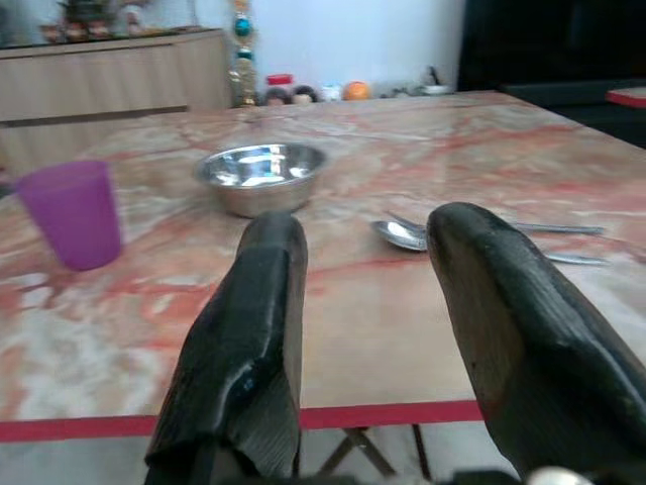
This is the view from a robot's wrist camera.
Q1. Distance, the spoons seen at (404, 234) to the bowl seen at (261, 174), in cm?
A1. 21.1 centimetres

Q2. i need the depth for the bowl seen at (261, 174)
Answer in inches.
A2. 19.0 inches

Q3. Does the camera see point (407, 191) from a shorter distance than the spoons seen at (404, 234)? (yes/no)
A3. no

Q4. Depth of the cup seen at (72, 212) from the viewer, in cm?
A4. 33.0 centimetres

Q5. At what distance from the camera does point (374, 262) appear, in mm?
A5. 344 millimetres

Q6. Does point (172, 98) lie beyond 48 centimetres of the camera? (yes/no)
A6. yes

